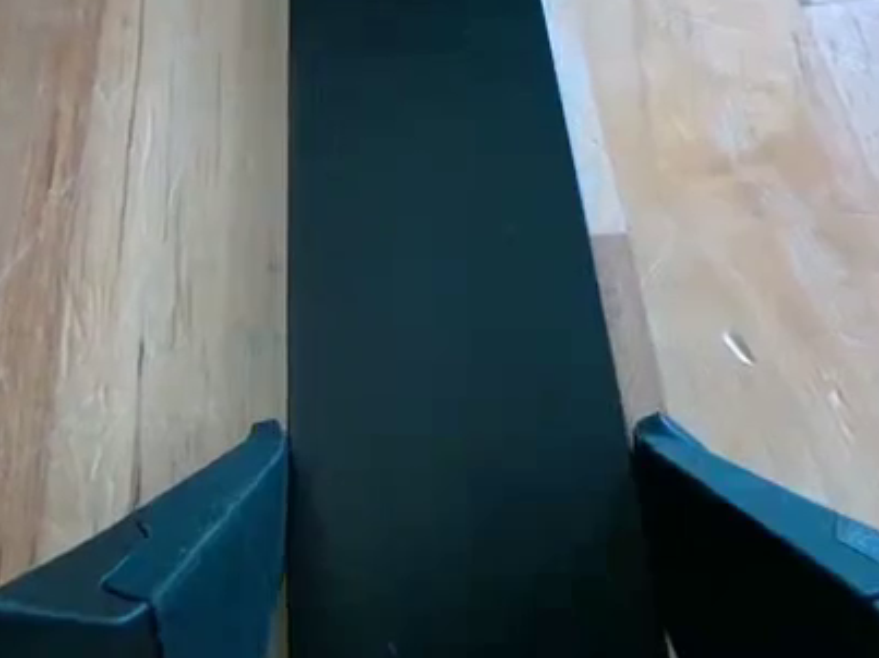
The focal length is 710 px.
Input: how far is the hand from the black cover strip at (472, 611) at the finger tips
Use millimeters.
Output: Something like 30 millimeters.
